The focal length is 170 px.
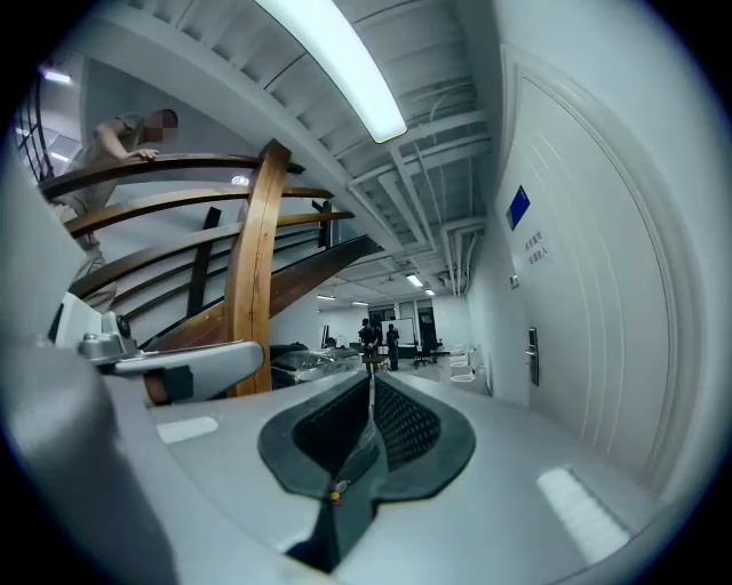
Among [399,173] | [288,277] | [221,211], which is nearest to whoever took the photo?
[288,277]

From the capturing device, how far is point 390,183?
114.4 centimetres

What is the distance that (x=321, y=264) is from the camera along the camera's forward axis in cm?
114.8

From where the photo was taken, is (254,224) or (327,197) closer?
(254,224)

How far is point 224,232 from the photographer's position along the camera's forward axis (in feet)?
1.767

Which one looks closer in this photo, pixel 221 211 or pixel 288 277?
pixel 288 277

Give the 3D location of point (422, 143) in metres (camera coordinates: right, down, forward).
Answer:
(0.324, -0.913, 0.865)

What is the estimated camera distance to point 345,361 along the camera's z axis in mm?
1149

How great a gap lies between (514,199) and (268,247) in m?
1.240

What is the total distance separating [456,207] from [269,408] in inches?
83.96

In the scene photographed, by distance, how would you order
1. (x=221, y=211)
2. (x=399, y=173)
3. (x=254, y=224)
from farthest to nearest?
(x=221, y=211)
(x=399, y=173)
(x=254, y=224)

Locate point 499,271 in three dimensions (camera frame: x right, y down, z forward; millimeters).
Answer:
(1239, -166, 1432)

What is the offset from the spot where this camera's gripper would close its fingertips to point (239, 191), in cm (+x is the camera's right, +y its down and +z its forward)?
(-57.4, -48.4, 48.5)

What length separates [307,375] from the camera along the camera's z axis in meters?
0.889

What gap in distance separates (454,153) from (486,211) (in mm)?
801

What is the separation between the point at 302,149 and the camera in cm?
81.7

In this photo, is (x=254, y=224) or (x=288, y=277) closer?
(x=254, y=224)

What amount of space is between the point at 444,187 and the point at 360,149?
2.399 ft

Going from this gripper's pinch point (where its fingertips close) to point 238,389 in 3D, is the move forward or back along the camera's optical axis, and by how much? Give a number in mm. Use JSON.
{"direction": "forward", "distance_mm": 337}

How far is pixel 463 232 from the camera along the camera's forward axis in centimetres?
173.1

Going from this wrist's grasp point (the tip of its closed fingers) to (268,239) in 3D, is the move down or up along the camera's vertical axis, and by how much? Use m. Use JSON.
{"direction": "up", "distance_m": 0.265}

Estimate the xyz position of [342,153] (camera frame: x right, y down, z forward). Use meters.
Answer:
(-0.210, -1.000, 1.072)

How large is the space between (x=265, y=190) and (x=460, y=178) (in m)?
1.548

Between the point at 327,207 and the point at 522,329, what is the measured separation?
3478mm

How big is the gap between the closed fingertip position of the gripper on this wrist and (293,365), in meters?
1.040

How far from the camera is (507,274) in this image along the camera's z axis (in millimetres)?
1232

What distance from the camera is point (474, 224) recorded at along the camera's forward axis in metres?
1.605
